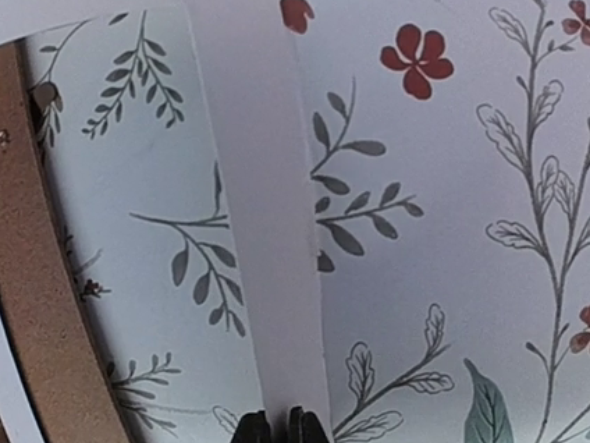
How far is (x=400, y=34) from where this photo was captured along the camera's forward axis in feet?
0.336

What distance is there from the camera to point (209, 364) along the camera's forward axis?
11.3cm

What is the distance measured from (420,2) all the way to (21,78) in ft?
0.353

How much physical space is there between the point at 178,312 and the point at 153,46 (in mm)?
67

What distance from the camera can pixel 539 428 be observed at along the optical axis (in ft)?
0.336

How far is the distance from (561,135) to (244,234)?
0.079m

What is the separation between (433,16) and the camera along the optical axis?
10.1 cm

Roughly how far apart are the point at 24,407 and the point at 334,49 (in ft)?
0.425

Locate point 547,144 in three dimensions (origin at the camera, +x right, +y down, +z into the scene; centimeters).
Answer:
(5.9, -1.7, 9.9)

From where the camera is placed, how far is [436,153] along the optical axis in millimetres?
103

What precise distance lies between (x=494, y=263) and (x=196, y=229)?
0.070 meters

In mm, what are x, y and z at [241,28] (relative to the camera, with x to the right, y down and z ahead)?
(-13, -46, 107)

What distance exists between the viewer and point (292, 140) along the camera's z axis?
0.107 metres

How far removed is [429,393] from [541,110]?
0.234 feet

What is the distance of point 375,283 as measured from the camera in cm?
10.6

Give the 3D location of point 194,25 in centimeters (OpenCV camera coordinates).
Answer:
(-2.5, -4.8, 10.8)

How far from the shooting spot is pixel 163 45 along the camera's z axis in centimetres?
11.0

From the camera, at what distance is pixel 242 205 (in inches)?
4.31
